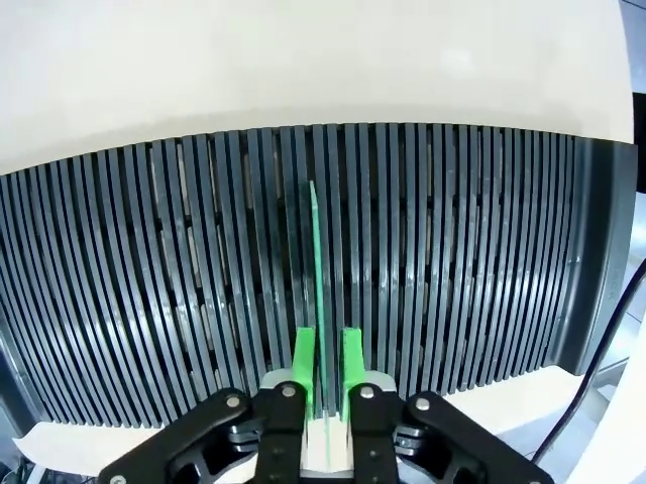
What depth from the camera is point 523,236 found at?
7.95 inches

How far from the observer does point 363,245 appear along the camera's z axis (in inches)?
7.46

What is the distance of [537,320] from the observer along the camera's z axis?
0.737 feet

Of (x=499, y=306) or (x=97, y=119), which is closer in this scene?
(x=97, y=119)

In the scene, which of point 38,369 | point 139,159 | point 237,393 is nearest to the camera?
point 237,393

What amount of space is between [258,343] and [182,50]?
0.17 meters

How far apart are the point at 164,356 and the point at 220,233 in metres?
0.08

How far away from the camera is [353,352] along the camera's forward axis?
0.417 ft

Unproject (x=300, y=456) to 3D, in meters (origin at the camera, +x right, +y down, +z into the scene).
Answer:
(-0.005, 0.049, 0.076)

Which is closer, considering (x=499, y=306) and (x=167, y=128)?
(x=167, y=128)

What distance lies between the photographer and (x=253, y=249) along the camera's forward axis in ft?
0.60

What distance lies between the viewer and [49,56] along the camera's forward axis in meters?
0.15

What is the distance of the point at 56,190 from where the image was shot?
154 millimetres

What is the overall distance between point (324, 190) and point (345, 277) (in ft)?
0.17

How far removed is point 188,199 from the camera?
0.562 feet

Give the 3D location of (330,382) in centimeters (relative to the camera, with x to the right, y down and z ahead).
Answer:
(0.5, 8.1, 21.2)

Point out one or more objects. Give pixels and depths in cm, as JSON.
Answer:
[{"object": "BCB", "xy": [314, 252], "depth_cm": 18.3}, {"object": "black ribbed rack", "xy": [454, 252], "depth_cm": 20.1}]
